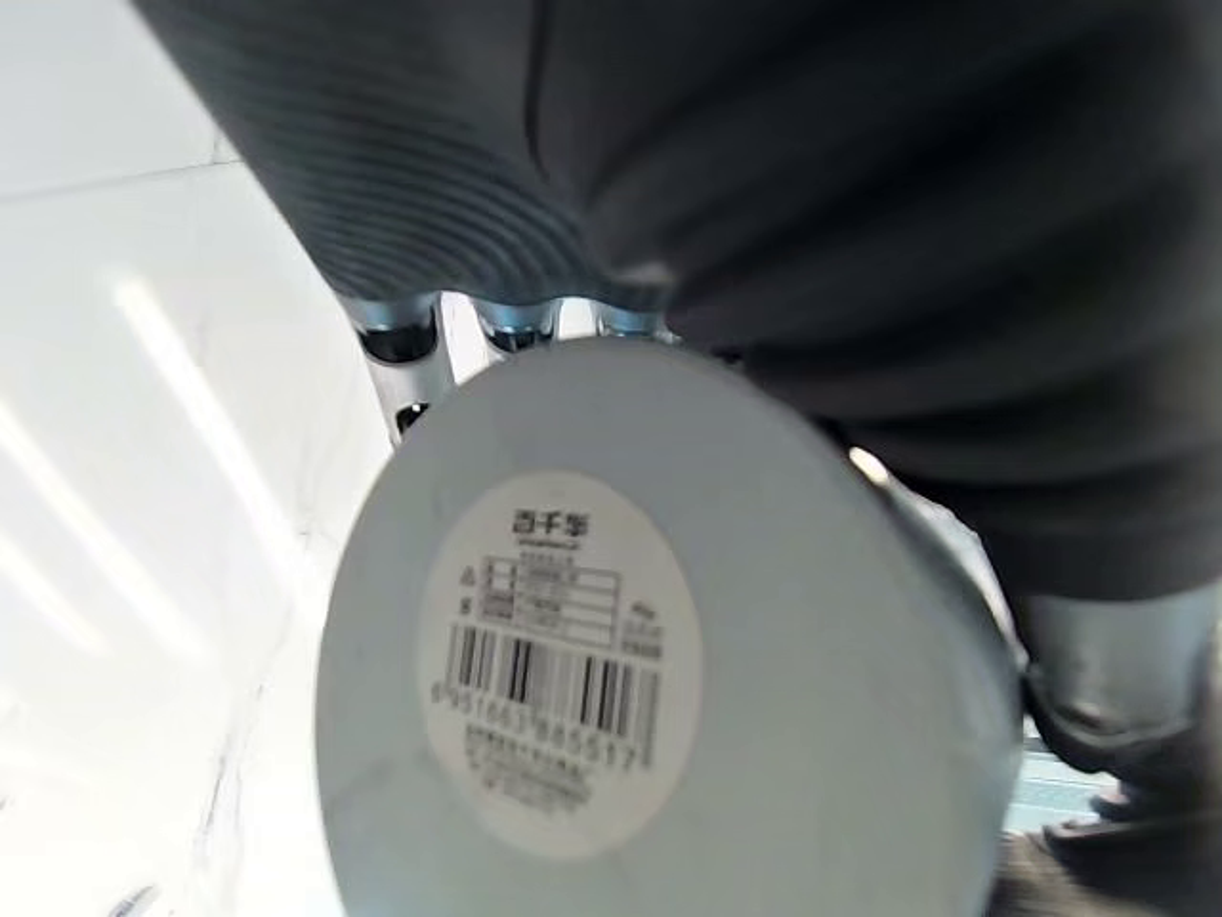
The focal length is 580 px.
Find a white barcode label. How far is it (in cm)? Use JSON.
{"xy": [562, 660], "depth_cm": 7.6}
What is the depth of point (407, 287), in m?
0.092
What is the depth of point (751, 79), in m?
0.049
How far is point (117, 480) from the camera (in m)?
0.502
